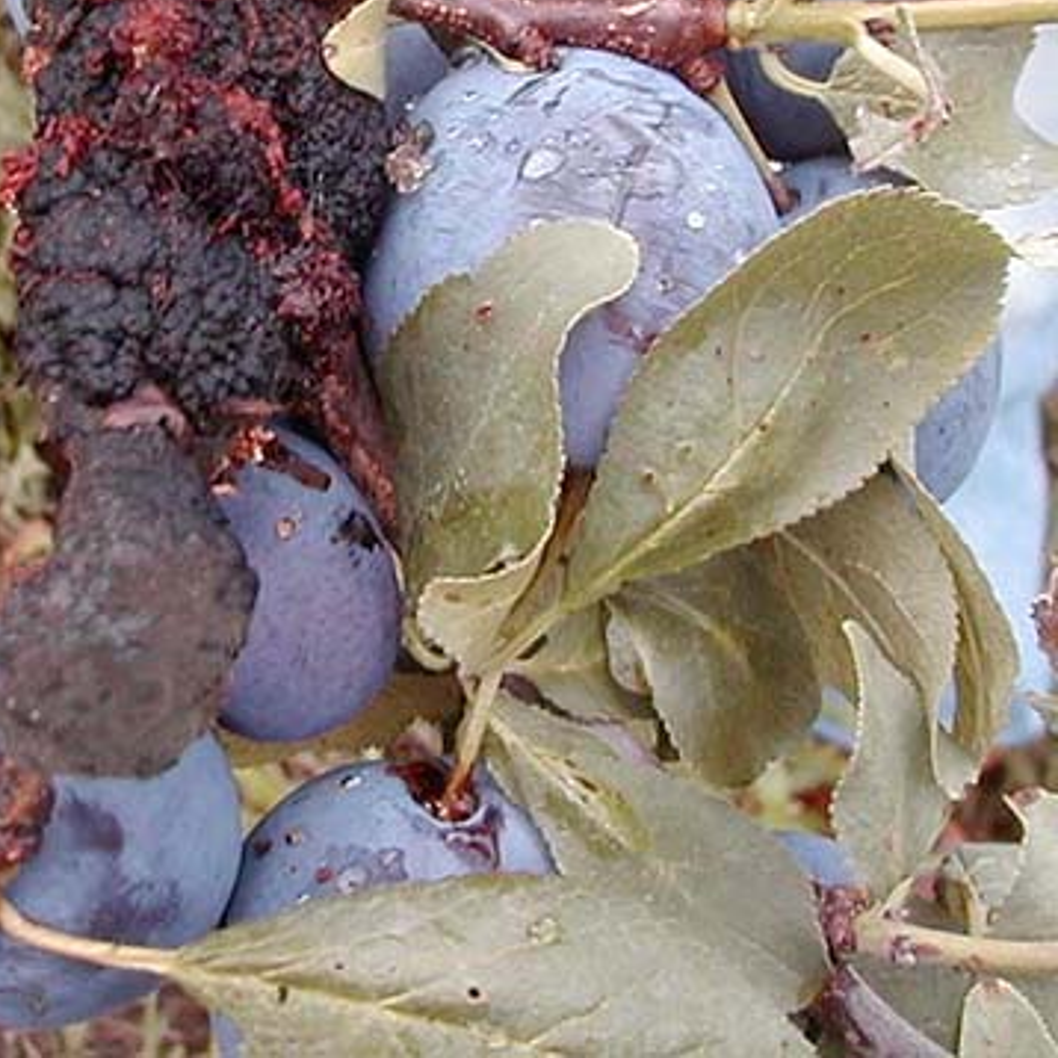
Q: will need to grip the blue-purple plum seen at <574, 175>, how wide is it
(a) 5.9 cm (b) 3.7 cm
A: b
